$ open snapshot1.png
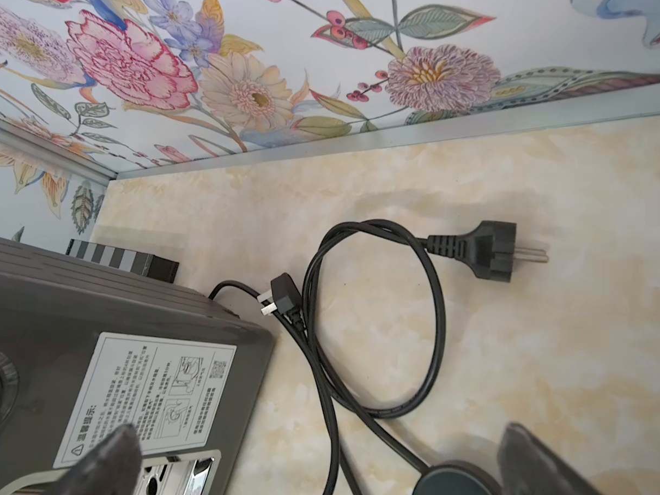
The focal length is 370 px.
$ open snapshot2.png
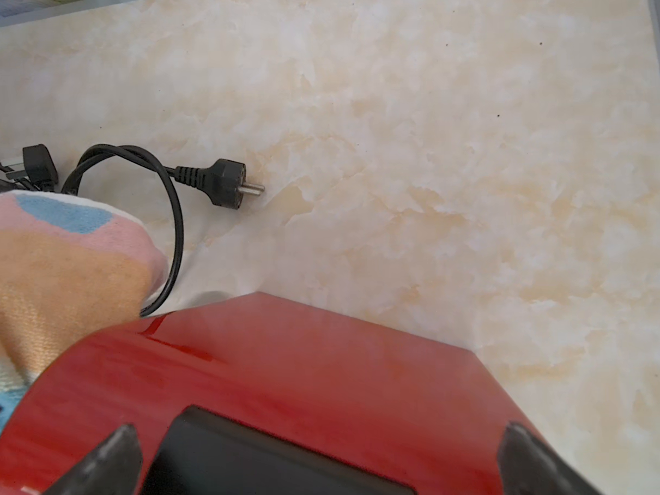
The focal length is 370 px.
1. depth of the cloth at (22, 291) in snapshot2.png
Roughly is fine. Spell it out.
fourteen centimetres
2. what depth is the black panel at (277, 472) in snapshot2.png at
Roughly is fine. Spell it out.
ten centimetres
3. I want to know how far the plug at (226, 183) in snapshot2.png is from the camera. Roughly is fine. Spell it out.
twenty-nine centimetres
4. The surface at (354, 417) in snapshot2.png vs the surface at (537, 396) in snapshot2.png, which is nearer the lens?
the surface at (354, 417) in snapshot2.png
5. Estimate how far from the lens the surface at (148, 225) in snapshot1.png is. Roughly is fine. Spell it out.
fifty-eight centimetres
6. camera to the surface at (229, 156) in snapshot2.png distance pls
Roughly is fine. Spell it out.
thirty-three centimetres
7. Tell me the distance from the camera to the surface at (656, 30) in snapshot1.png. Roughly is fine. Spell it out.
twenty-two centimetres
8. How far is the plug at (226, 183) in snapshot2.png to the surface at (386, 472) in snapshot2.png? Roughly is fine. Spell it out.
twenty-three centimetres
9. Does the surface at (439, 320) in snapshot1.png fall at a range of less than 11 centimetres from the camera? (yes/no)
no
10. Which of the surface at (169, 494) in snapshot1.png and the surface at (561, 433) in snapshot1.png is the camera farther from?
the surface at (169, 494) in snapshot1.png
